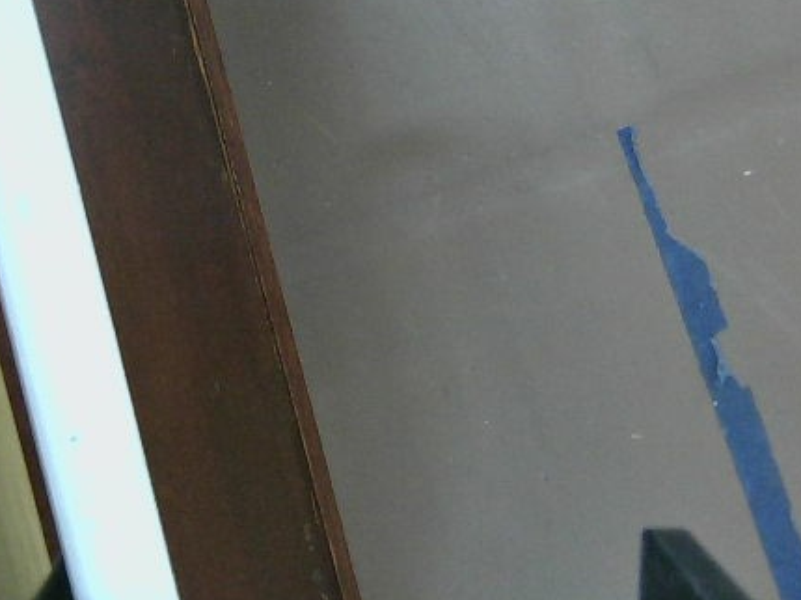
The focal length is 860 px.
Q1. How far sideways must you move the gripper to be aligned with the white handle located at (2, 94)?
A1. 4.9 cm left

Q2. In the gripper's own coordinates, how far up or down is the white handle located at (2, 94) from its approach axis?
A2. 8.2 cm up

